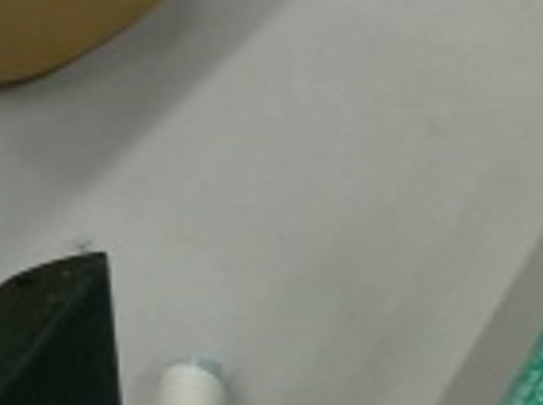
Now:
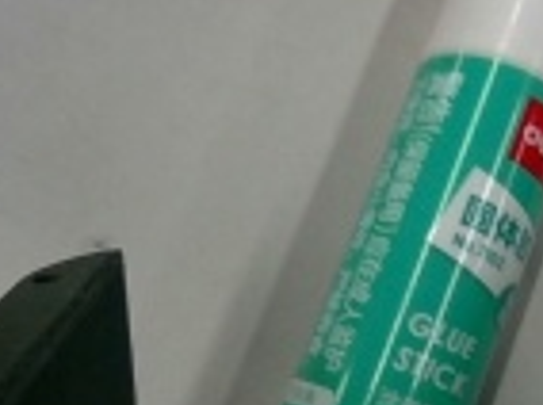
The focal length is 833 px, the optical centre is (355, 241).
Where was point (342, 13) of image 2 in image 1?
[527, 196]
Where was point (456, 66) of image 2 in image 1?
out of view
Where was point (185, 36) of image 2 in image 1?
[414, 182]
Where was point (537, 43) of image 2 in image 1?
out of view
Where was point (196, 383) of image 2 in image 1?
out of view
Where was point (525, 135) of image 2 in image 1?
out of view
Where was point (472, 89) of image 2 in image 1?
out of view
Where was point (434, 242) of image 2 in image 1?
out of view
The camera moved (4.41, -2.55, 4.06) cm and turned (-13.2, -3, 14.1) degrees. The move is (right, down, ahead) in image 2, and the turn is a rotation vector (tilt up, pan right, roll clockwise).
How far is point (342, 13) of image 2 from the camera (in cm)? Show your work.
In image 1: (527, 196)
Lens distortion: small
With the camera's turn undone = (527, 196) rotated by (13.2, 3, -14.1) degrees = (540, -52)
Parallax in x = 540 - 342 = 198 px
Pixels from centre = 540 - 355 = 185 px
Depth = (focal length * move right - pixels from centre * move ahead) / parallax = (833 * 4.41 - 185 * 4.06) / 198 = (3673.53 - 751.1) / 198 = 2922.43 / 198 = 14.8 cm
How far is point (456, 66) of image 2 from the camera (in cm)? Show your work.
In image 1: out of view, so can't triangulate
Depth by eye ~ 11.8 cm
